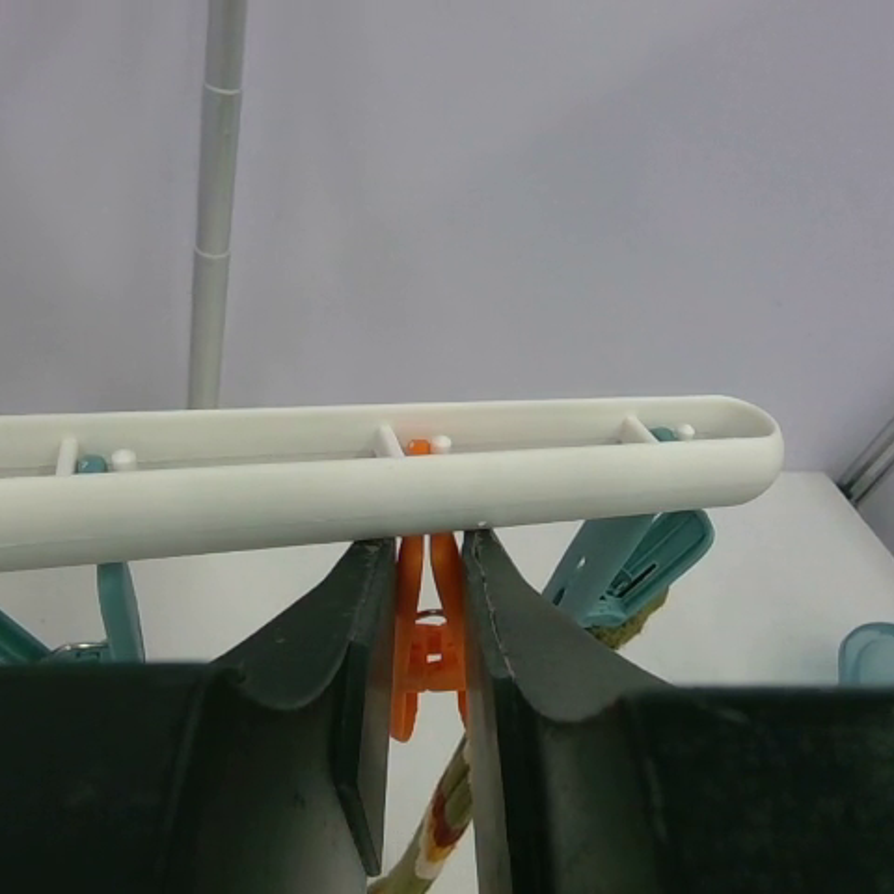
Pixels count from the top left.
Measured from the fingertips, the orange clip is 2 cm away.
